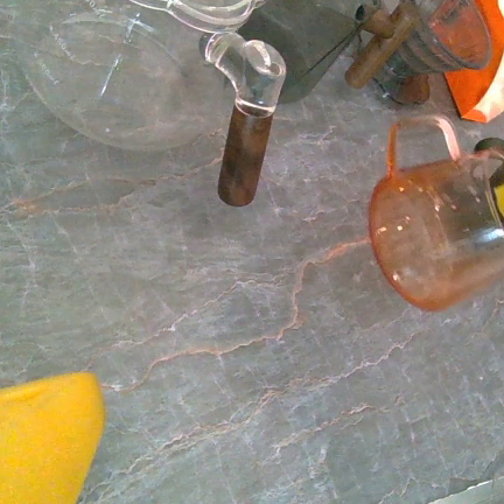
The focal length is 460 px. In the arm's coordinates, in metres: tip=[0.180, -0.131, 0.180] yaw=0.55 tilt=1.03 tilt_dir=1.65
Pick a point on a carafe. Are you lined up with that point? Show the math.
Carafe: at (130, 74)
Spot straight below the gripper: (115, 415)
Offset right in the image ≈ -0.026 m (as if seen from straight overhead; perspective puts the point's pixel right of the landing spot)
Offset up in the image ≈ 0.200 m
Image right, in the arm's axes = (cos(yaw), sin(yaw)) = (cos(0.55), sin(0.55)) = (0.853, 0.523)
Image up, in the arm's axes = (-sin(yaw), cos(yaw)) = (-0.523, 0.853)
Move = offset right × image right + offset up × image up = -0.026 × (0.853, 0.523) + 0.200 × (-0.523, 0.853) = (-0.127, 0.157) m
Target = tip + move = (0.180, -0.131) + (-0.127, 0.157) = (0.053, 0.026) m
Length of the move = √((-0.127)² + 0.157²) = 0.202 m
Lined up (within 0.02 m)? 0.202 ≥ 0.02, so no
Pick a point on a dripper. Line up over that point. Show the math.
Dripper: at (448, 23)
Spot straight below the gripper: (115, 415)
Offset right in the image ≈ 0.226 m
Offset up in the image ≈ 0.348 m
Image right, in the arm's axes = (cos(yaw), sin(yaw)) = (cos(0.55), sin(0.55)) = (0.853, 0.523)
Image up, in the arm's axes = (-sin(yaw), cos(yaw)) = (-0.523, 0.853)
Move = offset right × image right + offset up × image up = 0.226 × (0.853, 0.523) + 0.348 × (-0.523, 0.853) = (0.011, 0.415) m
Target = tip + move = (0.180, -0.131) + (0.011, 0.415) = (0.191, 0.284) m
Length of the move = √(0.011² + 0.415²) = 0.415 m
Lined up before the move (within 0.02 m)? 0.415 ≥ 0.02, so no
